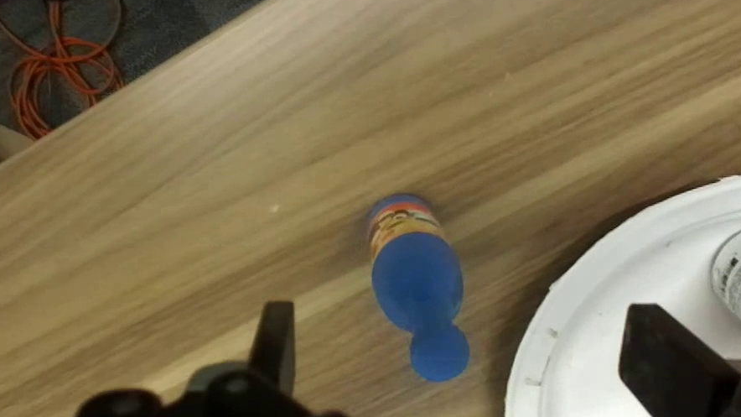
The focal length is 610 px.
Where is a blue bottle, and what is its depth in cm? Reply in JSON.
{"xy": [417, 278], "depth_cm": 20.2}
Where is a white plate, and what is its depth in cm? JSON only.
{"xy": [585, 371], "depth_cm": 30.4}
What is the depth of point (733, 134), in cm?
26.5
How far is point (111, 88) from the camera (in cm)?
130.6
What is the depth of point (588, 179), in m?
0.27
